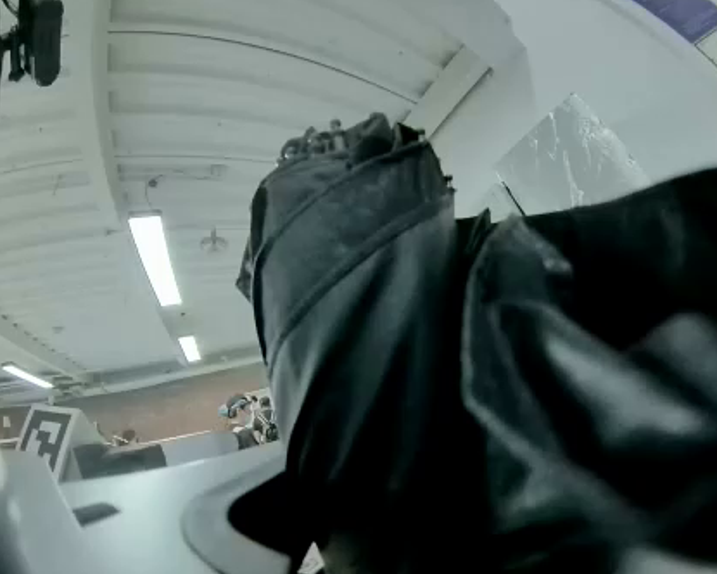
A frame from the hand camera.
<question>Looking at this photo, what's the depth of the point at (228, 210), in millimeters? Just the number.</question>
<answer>2008</answer>
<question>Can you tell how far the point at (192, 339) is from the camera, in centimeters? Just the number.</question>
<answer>340.8</answer>
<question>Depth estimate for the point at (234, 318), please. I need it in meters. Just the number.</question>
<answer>3.860</answer>
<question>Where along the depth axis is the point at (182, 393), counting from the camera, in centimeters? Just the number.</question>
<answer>423.4</answer>
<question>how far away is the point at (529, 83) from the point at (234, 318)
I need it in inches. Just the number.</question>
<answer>167.9</answer>
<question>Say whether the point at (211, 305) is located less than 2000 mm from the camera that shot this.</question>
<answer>No.</answer>
